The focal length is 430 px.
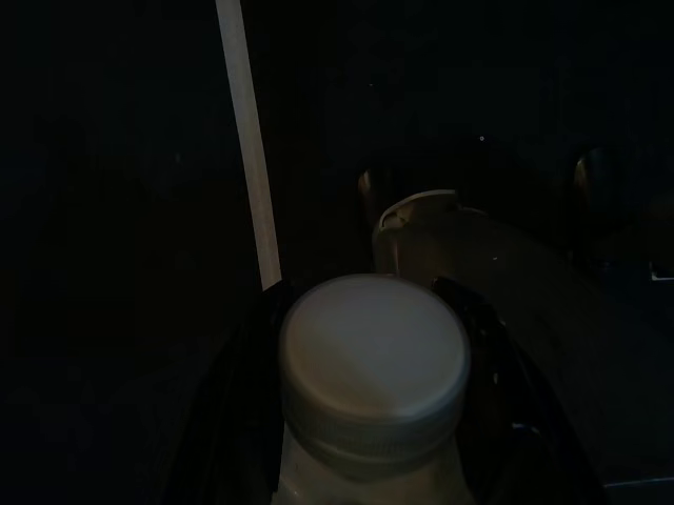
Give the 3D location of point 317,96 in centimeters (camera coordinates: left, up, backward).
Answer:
(2.8, 19.7, -55.1)

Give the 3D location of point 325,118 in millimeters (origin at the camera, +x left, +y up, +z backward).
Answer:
(17, 170, -557)

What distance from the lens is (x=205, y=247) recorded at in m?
0.59

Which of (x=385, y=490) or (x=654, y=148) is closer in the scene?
(x=385, y=490)

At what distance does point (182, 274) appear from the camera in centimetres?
60.1

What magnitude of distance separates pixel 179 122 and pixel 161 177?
0.08 m

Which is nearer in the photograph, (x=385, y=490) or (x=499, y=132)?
(x=385, y=490)

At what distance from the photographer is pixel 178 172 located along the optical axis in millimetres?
570

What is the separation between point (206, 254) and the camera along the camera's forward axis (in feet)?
1.96

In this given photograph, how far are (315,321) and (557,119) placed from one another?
23.40 inches

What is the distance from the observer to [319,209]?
0.58 m

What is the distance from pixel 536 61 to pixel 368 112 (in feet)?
0.74

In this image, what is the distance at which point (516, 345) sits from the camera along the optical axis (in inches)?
3.17

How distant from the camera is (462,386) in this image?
0.07m

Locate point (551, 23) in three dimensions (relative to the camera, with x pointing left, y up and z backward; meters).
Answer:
(-0.270, 0.286, -0.538)

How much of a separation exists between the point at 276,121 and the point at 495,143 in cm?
29.1

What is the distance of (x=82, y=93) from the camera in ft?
1.78

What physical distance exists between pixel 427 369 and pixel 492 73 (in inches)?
22.12

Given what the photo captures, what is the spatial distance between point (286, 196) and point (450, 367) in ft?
1.72

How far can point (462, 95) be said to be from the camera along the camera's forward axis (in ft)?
1.80
